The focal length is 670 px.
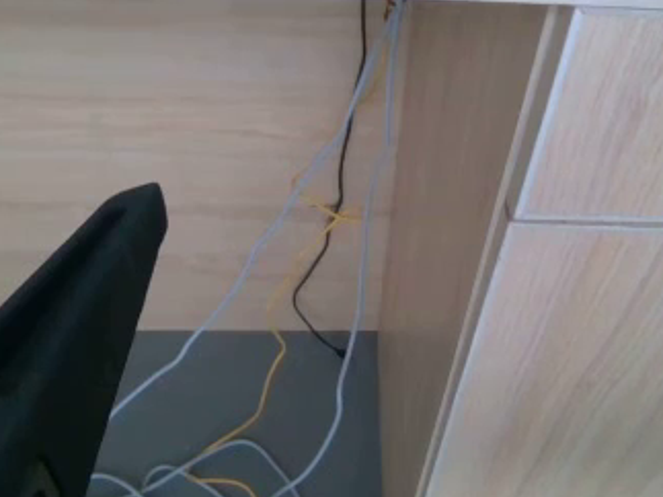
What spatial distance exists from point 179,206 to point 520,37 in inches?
34.03

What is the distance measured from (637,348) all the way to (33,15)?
81.6cm

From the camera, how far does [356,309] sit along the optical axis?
1.31 m

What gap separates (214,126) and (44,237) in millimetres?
397

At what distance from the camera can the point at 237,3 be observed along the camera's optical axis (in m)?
0.87

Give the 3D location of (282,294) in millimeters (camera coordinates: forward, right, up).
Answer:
(1293, -86, -86)

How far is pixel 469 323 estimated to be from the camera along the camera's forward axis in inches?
18.47

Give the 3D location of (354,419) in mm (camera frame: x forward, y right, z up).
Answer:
(1254, 45, -309)

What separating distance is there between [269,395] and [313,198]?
0.40 m

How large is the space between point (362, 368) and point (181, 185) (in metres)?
0.48

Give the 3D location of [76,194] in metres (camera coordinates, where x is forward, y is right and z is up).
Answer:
(1.127, -0.399, 0.086)

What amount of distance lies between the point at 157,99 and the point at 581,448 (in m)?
0.72

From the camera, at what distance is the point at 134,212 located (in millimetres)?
142

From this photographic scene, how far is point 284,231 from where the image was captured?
3.835 ft

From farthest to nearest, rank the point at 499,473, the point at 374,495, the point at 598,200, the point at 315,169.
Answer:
1. the point at 374,495
2. the point at 315,169
3. the point at 499,473
4. the point at 598,200

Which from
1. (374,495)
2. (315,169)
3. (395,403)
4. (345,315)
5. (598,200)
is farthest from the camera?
(345,315)

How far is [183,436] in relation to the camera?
1248 mm

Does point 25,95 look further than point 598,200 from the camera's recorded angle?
Yes

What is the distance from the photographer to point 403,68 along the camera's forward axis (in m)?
0.89

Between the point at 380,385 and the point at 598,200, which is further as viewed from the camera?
the point at 380,385

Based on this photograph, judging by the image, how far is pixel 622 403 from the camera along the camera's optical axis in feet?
1.75

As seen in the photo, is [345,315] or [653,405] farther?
[345,315]

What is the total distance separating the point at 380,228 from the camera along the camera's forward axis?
113.8 centimetres
